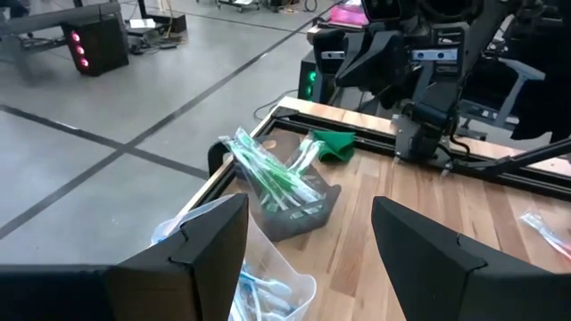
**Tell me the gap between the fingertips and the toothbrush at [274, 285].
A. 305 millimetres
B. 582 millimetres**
A. 305 millimetres

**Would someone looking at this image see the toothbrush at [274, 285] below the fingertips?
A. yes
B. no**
A. yes

